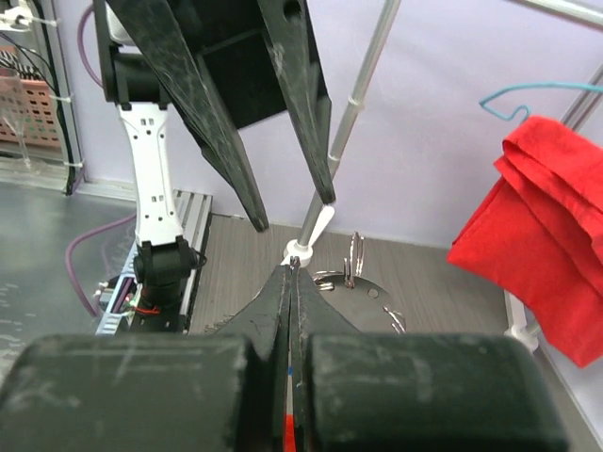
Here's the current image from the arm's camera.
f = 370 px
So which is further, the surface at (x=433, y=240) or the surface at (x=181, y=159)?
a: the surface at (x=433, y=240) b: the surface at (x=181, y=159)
a
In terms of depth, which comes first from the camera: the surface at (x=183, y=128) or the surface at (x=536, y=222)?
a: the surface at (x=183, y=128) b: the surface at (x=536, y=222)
b
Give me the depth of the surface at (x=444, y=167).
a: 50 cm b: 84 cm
b
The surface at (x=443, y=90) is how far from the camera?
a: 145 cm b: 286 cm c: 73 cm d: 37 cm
c
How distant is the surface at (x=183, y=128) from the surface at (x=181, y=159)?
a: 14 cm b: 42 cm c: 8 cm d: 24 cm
c
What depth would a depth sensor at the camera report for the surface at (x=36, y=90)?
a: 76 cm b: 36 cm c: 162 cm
a
